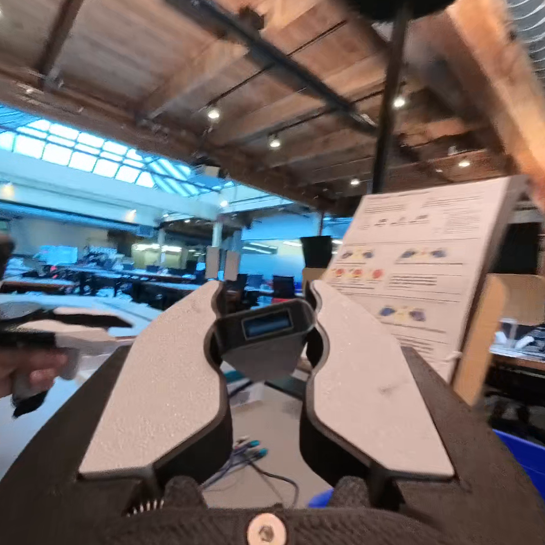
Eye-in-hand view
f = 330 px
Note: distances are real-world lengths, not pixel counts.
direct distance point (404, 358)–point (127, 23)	4.67 m.
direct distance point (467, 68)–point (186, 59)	3.03 m.
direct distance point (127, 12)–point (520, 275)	4.14 m.
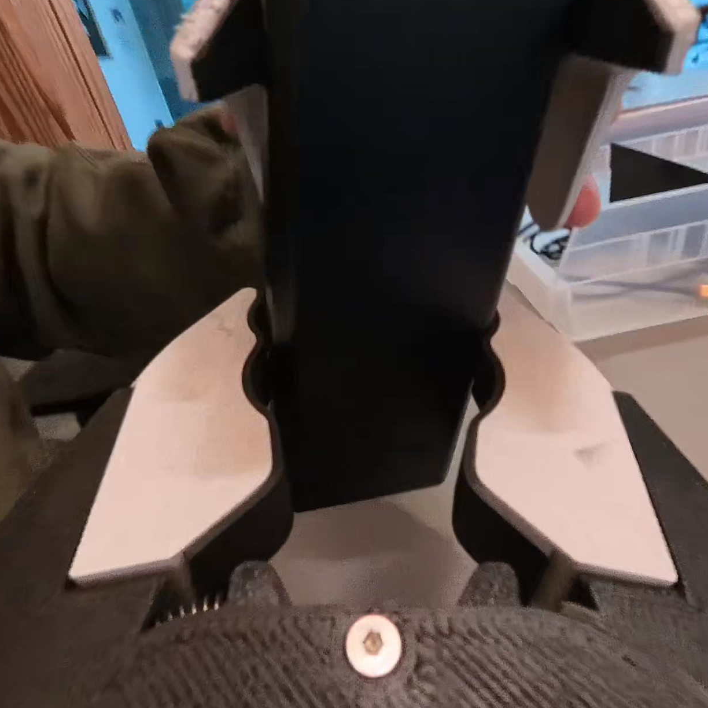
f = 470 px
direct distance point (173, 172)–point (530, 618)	0.23 m.
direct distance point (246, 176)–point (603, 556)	0.21 m.
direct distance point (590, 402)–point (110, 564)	0.08 m.
